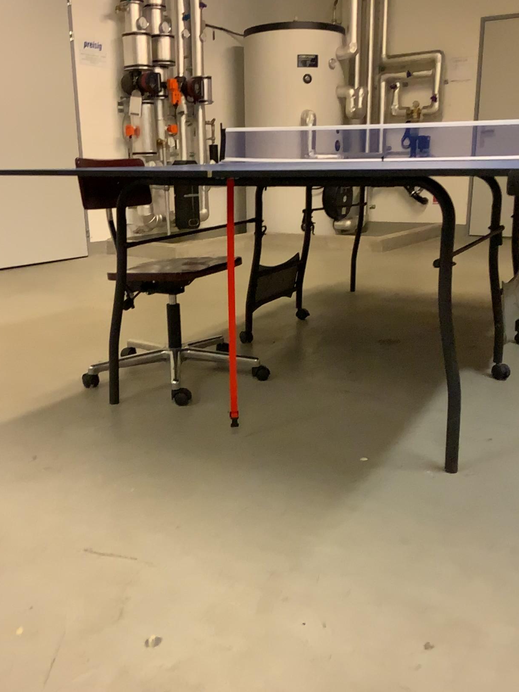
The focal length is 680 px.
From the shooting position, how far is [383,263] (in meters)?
4.74

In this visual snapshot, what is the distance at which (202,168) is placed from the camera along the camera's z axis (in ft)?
5.53

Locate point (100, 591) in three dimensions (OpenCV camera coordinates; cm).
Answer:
(-29, 45, 125)

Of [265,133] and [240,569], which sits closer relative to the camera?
[240,569]

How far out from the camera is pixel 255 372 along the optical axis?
252cm

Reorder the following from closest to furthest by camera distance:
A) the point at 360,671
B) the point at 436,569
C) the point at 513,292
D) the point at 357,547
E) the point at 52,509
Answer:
the point at 360,671 < the point at 436,569 < the point at 357,547 < the point at 52,509 < the point at 513,292

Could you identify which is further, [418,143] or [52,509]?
[418,143]

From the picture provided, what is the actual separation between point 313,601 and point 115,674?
36cm

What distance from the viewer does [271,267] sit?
3.13 metres

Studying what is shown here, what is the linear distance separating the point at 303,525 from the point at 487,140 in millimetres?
1766

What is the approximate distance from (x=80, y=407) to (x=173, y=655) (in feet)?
4.01

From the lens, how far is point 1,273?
189 inches

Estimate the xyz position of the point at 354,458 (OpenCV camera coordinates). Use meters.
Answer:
(0.25, 0.30, 1.81)

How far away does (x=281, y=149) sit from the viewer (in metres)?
2.91

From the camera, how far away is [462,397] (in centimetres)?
224

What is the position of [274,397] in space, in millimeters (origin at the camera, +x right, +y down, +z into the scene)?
(52, 173, 2260)

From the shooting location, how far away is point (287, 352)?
2779 mm

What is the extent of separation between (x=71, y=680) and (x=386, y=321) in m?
2.49

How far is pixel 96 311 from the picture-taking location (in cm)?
356

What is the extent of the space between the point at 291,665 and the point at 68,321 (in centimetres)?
258

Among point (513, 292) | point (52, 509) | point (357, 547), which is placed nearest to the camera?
point (357, 547)

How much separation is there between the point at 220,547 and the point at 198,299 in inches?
76.0

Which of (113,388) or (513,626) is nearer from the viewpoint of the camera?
(513,626)
